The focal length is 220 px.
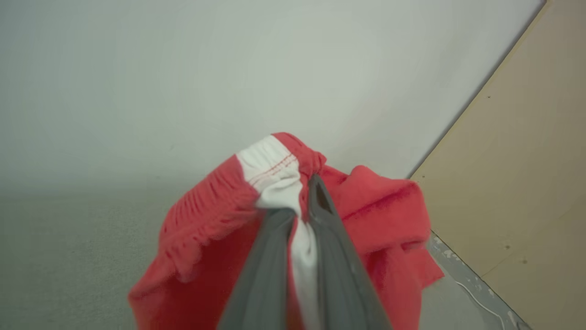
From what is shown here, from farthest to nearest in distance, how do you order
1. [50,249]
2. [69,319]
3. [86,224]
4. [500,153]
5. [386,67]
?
[500,153]
[386,67]
[86,224]
[50,249]
[69,319]

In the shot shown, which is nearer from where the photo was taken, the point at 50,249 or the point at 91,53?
the point at 50,249

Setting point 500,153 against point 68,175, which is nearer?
point 68,175

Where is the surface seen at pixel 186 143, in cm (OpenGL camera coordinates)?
(-25.4, 7.4, -52.4)

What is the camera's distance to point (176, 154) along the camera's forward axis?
1.728 feet

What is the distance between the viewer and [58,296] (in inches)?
8.61

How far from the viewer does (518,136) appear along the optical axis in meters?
0.723

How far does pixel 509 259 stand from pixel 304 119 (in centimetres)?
91.2

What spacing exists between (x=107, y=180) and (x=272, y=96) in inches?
16.32

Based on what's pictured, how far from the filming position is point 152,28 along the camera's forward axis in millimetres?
361

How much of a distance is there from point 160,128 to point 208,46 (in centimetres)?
19.8

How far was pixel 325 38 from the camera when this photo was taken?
46.5 cm

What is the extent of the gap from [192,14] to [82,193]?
17.10 inches

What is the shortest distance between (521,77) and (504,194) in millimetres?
404

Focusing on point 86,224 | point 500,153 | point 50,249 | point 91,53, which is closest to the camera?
point 50,249

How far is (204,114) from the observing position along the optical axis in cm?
50.2

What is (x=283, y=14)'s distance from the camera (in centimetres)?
41.1

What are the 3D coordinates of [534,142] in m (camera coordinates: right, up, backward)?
(0.801, 0.105, -0.696)

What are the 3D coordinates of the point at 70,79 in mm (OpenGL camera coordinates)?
(-367, 157, -344)

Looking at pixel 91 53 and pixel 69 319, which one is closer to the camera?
pixel 69 319

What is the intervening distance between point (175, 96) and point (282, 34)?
9.87 inches

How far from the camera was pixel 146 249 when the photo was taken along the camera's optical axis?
302 millimetres

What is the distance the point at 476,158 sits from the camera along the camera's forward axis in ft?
2.695
